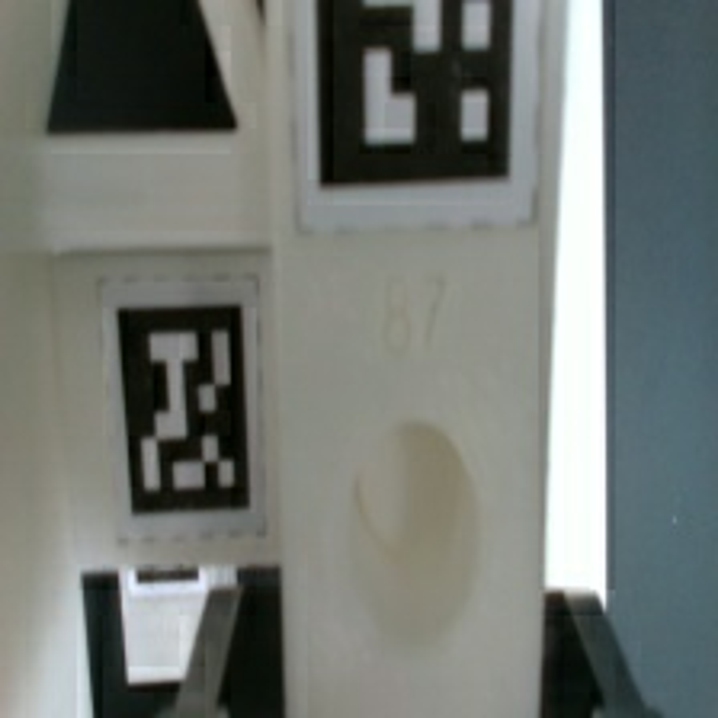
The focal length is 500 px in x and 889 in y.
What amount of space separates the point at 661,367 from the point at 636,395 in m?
0.011

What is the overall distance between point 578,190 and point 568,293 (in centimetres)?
1.7

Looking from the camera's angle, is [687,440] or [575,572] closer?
[575,572]

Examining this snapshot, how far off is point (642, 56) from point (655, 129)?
0.59 inches

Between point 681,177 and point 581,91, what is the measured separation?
6.0 centimetres

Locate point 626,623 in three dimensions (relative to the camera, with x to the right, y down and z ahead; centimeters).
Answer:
(10.4, 6.0, 20.2)

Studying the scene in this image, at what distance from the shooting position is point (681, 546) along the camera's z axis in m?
0.198

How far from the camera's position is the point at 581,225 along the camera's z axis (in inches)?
5.84

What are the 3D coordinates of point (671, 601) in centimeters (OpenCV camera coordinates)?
(12.2, 5.5, 20.1)

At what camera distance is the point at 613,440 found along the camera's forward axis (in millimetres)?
190

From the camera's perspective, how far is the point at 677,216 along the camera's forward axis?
17.9 centimetres

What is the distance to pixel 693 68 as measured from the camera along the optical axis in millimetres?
171

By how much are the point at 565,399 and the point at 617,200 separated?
50 millimetres

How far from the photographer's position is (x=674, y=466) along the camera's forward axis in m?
0.193

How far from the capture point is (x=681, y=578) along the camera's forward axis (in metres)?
0.200

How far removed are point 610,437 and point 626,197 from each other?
0.050 metres

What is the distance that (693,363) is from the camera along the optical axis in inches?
7.36

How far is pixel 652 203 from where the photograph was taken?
0.178 m

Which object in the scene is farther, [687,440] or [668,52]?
[687,440]

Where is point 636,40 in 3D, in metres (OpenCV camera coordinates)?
(0.091, -0.059, 0.170)
